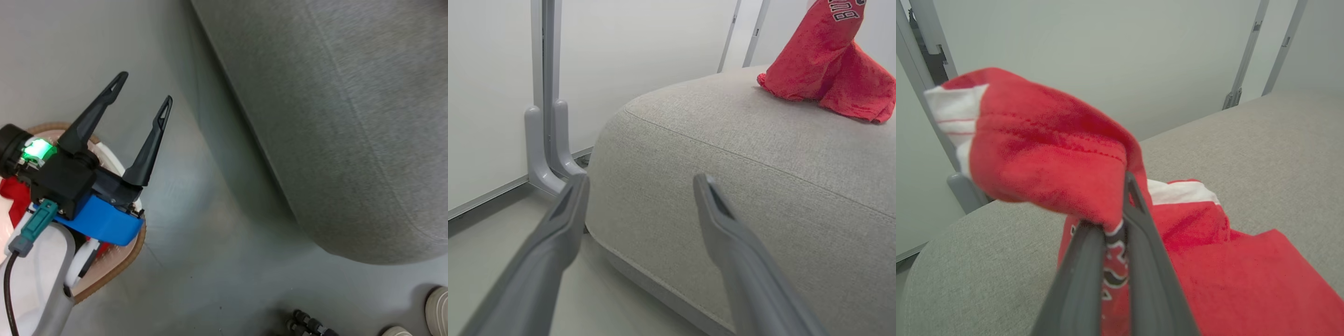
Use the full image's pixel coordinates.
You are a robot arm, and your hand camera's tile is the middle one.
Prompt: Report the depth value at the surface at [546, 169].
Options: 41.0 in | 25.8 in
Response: 25.8 in

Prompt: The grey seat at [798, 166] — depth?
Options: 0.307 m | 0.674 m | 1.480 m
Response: 0.307 m

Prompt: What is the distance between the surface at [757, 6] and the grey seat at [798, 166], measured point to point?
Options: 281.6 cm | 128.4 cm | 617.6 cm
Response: 128.4 cm

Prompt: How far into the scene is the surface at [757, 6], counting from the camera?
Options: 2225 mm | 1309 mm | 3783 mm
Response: 1309 mm

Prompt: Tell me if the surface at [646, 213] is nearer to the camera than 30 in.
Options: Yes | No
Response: Yes

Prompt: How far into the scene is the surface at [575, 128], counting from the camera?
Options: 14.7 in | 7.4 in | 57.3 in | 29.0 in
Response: 29.0 in

